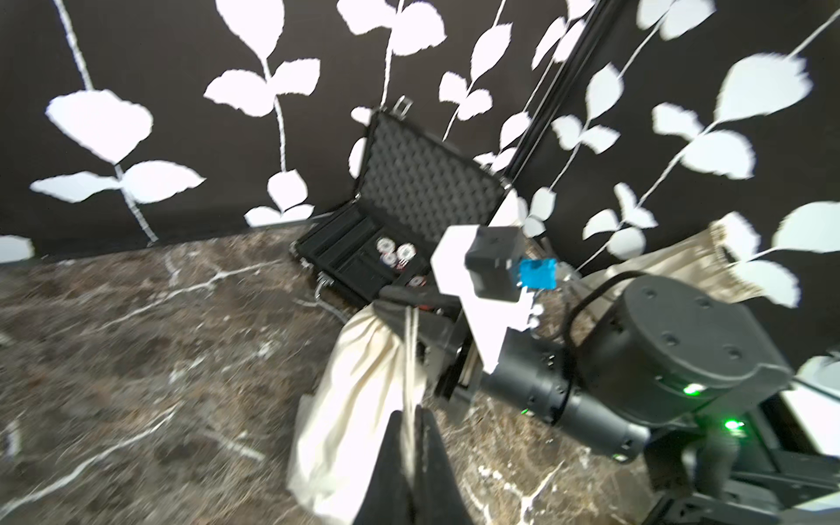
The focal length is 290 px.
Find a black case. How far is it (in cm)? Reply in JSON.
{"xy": [424, 190], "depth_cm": 61.3}
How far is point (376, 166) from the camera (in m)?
0.644
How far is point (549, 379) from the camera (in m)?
0.197
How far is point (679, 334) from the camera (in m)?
0.139
